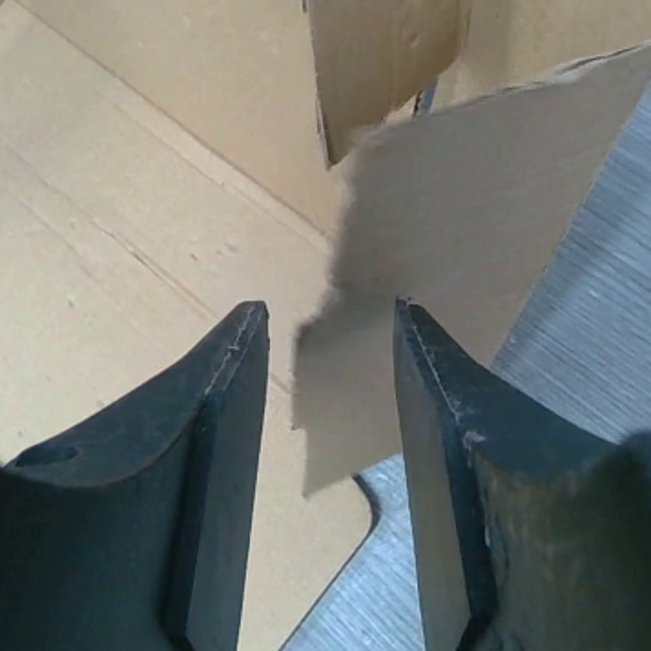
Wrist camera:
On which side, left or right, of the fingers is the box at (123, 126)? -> left
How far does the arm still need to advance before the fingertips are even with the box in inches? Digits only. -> 6.7
